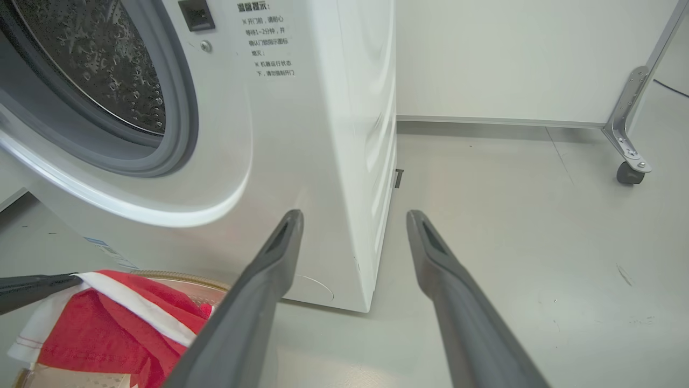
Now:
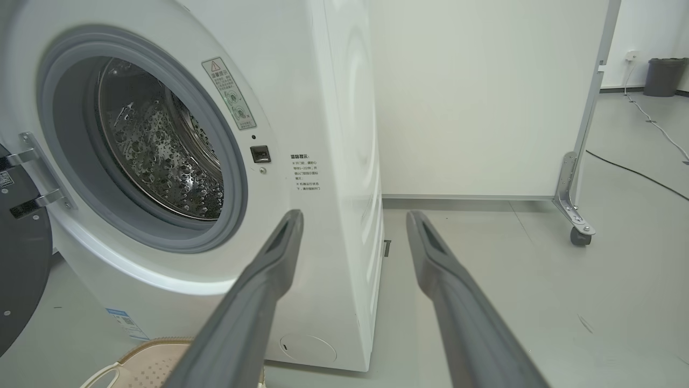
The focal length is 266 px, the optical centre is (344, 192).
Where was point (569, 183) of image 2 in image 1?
[628, 108]
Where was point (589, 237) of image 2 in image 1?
[641, 175]
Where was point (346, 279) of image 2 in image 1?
[342, 216]
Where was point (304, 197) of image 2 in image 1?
[272, 89]
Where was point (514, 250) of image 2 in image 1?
[548, 185]
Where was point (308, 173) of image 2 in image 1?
[271, 43]
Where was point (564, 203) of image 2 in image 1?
[616, 134]
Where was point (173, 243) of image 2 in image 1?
[124, 164]
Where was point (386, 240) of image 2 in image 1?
[398, 169]
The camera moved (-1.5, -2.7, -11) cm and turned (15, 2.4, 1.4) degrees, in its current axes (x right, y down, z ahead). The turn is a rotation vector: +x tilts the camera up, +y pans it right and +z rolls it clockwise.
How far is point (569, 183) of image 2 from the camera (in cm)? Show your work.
In image 1: (628, 108)
Lens distortion: too large to triangulate
Estimated depth ≈ 80.6 cm
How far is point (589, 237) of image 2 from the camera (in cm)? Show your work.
In image 1: (641, 175)
Lens distortion: too large to triangulate
Estimated depth ≈ 69.6 cm
